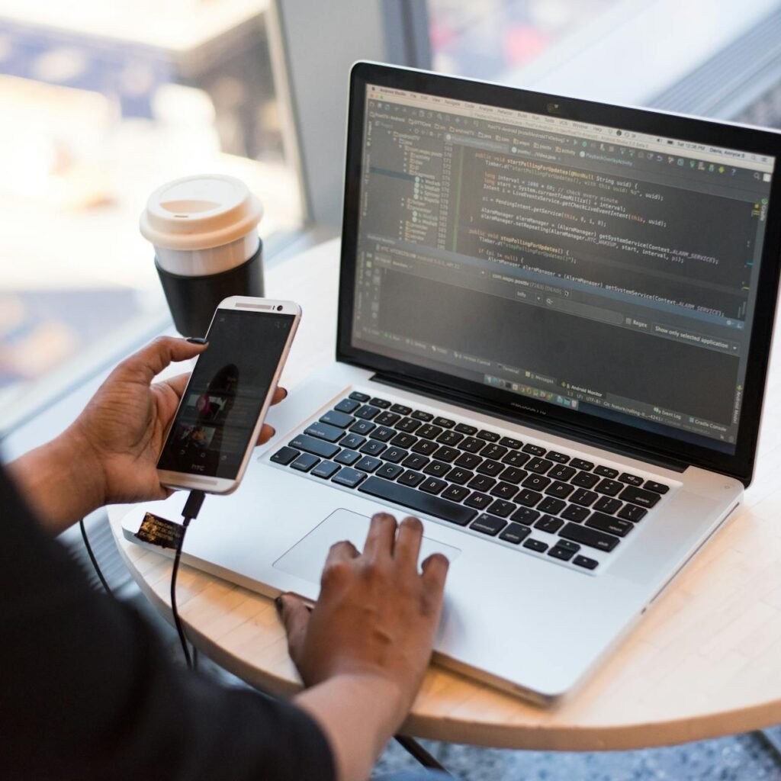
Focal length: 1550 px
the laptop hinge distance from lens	115.1 centimeters
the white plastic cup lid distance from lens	123.9 centimeters
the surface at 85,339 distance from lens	162.9 centimeters
